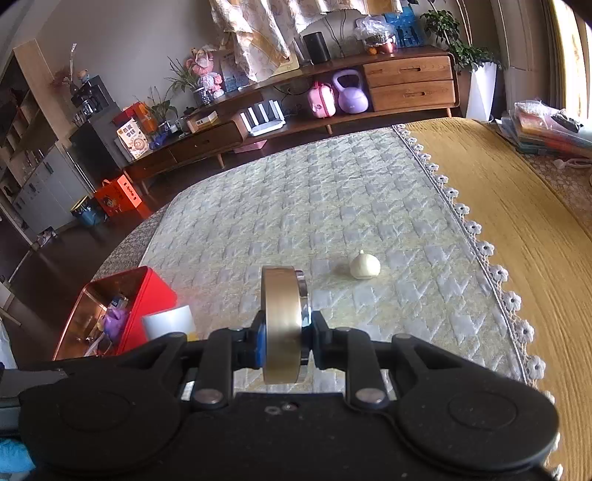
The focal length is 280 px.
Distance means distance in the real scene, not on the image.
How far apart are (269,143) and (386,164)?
164.5cm

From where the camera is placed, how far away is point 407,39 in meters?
1.192

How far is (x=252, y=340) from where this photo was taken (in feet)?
0.322

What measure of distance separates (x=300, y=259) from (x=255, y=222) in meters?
0.121

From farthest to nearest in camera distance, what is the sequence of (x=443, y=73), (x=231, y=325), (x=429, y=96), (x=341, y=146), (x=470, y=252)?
(x=429, y=96), (x=443, y=73), (x=341, y=146), (x=231, y=325), (x=470, y=252)

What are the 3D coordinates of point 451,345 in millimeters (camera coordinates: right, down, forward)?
(137, 80, 197)

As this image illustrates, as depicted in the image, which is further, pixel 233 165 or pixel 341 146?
pixel 233 165

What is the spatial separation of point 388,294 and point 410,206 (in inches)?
5.37

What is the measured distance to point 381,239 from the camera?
308 millimetres

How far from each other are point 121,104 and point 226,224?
7.650 ft

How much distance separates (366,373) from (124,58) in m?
2.536

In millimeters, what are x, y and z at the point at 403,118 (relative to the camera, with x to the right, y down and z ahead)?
(666, -794, 1397)

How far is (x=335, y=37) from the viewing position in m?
1.336

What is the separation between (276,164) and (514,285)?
457 mm

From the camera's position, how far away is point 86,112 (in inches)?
65.47

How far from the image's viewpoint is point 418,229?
0.975 ft

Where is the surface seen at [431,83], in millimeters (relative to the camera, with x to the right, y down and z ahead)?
(766, -917, 1141)

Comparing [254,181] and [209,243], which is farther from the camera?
[254,181]

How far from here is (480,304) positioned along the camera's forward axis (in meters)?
0.209

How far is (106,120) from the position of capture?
1758 mm

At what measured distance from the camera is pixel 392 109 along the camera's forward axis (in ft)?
4.339

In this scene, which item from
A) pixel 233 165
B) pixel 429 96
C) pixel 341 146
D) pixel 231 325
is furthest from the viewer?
pixel 233 165

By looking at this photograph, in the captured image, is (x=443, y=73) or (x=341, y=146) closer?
(x=341, y=146)
